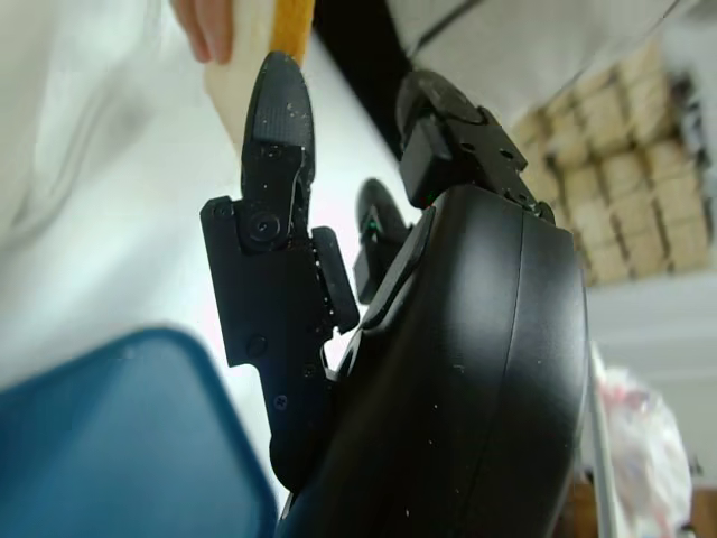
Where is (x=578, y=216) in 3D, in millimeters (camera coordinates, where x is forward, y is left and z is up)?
(3065, -2088, 435)

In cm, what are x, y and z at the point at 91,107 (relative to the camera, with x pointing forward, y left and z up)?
(22.1, 17.1, 10.4)

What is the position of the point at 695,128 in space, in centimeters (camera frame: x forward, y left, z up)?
(234.9, -249.2, 98.2)

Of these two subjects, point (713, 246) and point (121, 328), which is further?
point (713, 246)

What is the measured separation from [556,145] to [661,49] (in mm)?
857

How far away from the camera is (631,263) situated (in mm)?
3118

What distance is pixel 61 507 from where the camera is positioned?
16.1cm

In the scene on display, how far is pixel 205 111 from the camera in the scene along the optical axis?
0.286 meters

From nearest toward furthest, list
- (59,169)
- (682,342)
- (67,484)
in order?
(67,484) < (59,169) < (682,342)

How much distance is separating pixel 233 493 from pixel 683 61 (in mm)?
3452

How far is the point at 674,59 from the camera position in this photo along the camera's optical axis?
2.221 metres

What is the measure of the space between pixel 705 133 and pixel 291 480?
3.576 meters

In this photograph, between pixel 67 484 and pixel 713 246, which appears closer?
pixel 67 484

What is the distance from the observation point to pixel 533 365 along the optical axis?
0.061 m

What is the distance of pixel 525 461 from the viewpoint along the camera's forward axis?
0.056 metres

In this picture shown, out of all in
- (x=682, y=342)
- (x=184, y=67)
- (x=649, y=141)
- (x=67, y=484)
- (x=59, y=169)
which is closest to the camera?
(x=67, y=484)

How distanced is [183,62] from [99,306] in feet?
0.691

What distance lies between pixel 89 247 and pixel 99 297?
0.102 feet

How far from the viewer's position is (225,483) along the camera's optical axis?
0.222 meters

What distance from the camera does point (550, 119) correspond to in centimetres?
272.0

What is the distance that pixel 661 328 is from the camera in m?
3.318

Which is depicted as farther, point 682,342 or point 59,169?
point 682,342

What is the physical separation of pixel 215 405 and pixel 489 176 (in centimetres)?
22.3
